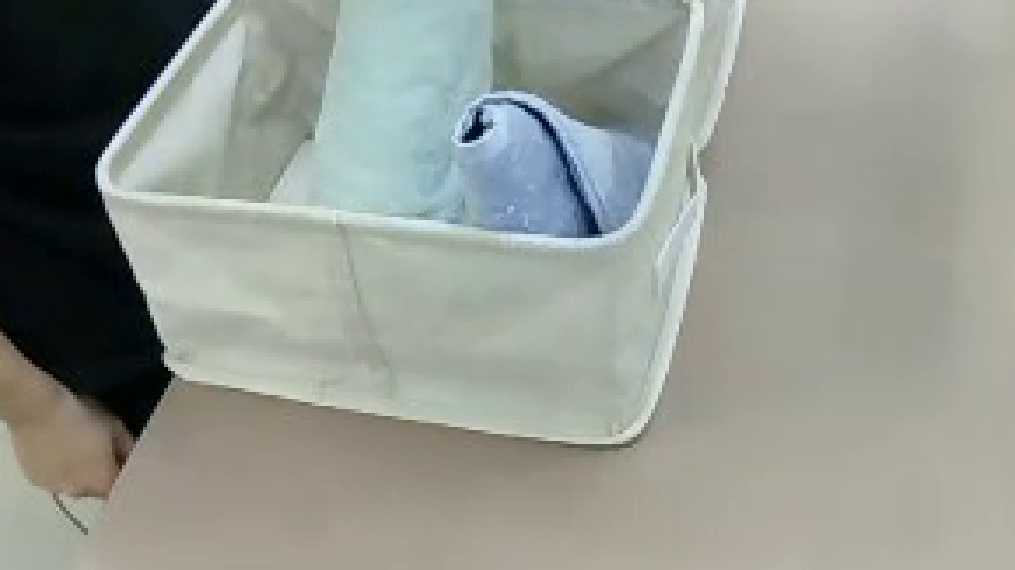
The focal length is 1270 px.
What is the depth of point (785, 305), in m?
0.697
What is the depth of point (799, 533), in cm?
59.9
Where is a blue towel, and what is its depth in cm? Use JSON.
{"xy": [544, 173], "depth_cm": 56.2}
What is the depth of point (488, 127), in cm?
54.5
